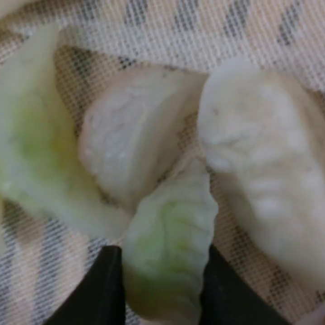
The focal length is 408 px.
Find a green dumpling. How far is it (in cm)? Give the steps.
Position in the image: (168, 244)
Edges: (126, 234), (208, 248)
Size in the image = √((208 − 126)² + (248 − 234)²) = 83 px
Physical size ≈ 2.0 cm
Distance = focal length × physical size ÷ size in the image = 408 × 2.0 ÷ 83 = 9.8 cm
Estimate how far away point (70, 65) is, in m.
0.117
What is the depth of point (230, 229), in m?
0.128
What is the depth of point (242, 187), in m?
0.113
